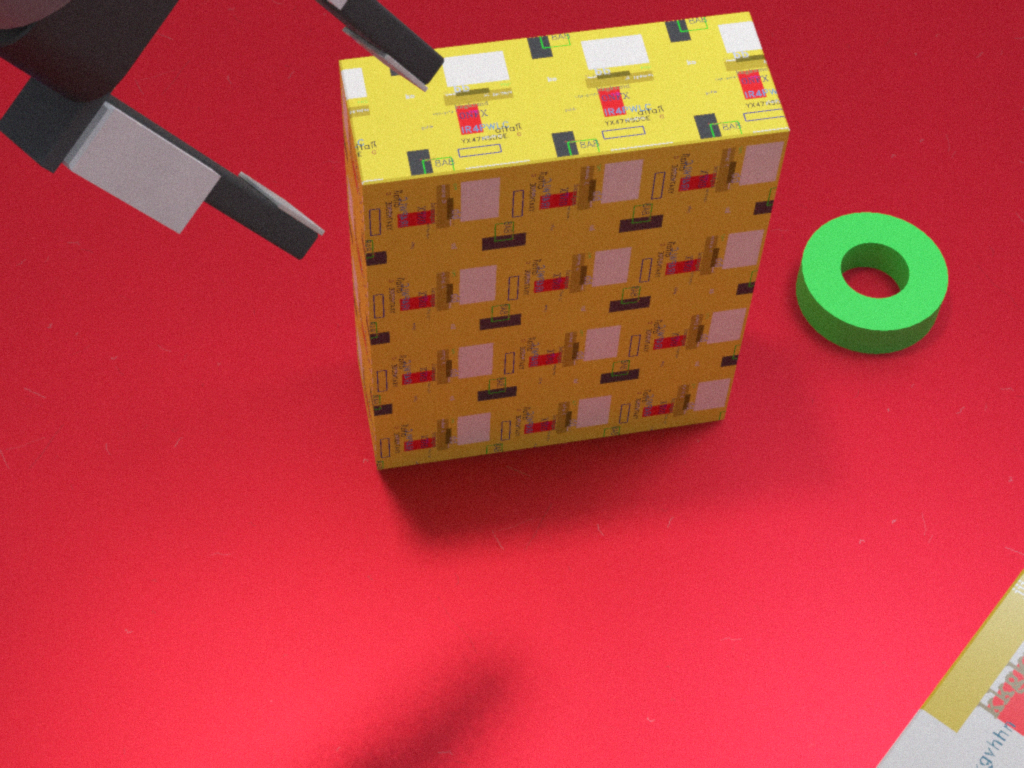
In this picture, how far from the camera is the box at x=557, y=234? Along the camera's viewing axis, the box at x=557, y=234 is 74.8 cm out.
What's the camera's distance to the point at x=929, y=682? Along the camera's viewing axis, the point at x=929, y=682 is 82.2 cm out.
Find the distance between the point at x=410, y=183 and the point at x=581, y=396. The straight-line distance between the point at x=410, y=183 and the point at x=581, y=396 is 17.5 cm.
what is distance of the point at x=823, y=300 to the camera The point at x=823, y=300 appears at a camera distance of 90.3 cm.
